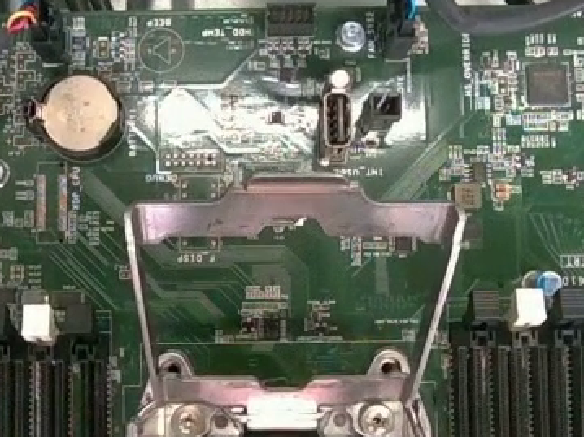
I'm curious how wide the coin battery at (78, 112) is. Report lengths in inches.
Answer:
Approx. 0.9 in
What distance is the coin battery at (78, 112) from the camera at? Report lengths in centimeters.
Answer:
Approx. 16.4 cm
